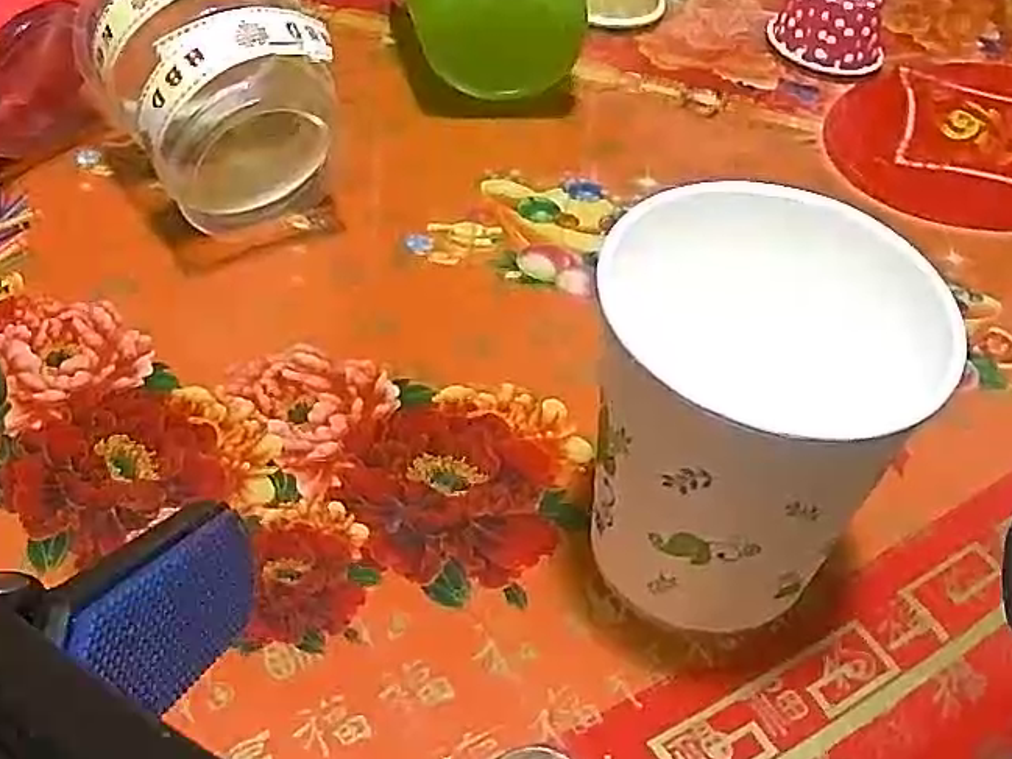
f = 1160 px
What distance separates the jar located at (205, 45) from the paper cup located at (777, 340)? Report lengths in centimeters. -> About 18.1 cm.
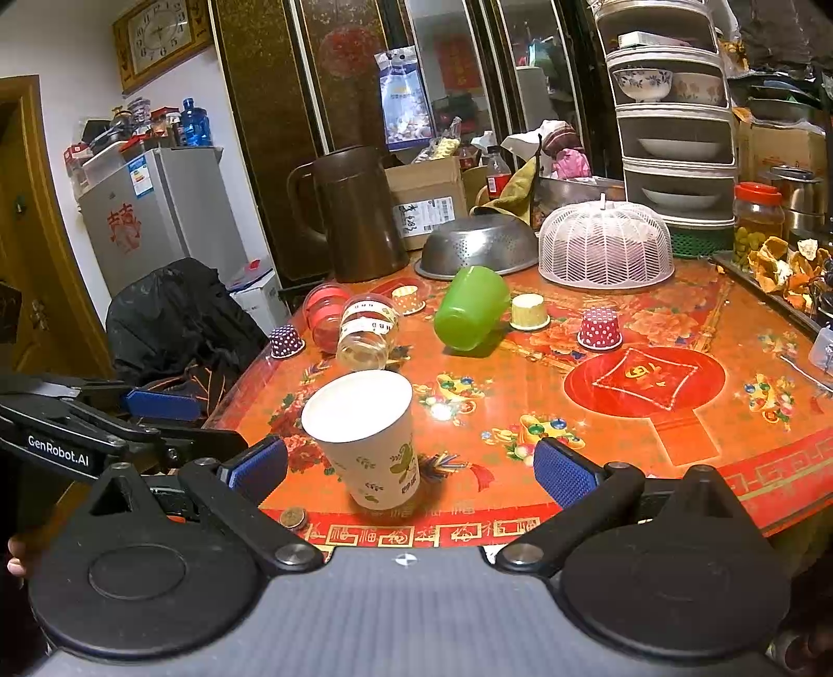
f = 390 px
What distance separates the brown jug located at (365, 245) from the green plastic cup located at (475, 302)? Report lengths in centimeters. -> About 38.4 cm.
